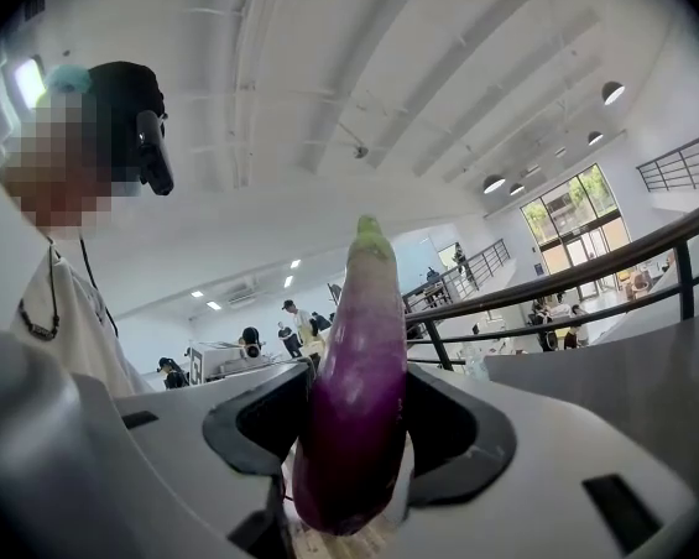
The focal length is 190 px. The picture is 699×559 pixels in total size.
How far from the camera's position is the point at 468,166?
414.7 centimetres

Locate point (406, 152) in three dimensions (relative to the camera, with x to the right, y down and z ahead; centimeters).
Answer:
(119.6, -272.3, 346.1)

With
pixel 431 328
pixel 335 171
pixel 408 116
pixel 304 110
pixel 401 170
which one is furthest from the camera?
pixel 401 170

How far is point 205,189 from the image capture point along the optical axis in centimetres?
219.9

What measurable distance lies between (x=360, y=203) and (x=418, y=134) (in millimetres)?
1879

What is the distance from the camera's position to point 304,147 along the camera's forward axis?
2.471 m

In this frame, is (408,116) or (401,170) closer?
(408,116)

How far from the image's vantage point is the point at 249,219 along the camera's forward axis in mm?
2370

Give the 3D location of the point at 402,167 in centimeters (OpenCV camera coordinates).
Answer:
(124.9, -267.7, 397.7)

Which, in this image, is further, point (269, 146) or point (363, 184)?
point (363, 184)

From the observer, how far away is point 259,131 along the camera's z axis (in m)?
1.885

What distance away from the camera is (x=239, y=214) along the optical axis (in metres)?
2.333

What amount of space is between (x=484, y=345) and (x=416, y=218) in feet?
10.904

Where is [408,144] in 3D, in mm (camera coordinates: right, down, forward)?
(1182, -2759, 3213)

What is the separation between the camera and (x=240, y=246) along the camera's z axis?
87.93 inches

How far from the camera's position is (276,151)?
2262 mm

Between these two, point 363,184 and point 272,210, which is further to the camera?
point 363,184

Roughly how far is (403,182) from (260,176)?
10.133ft

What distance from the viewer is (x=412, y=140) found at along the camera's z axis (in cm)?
312.5

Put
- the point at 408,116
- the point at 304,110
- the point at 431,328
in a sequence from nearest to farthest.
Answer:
the point at 431,328 → the point at 304,110 → the point at 408,116

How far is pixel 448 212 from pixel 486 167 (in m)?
2.219

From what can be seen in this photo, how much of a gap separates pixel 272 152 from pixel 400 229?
265.2cm

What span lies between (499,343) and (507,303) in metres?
4.792
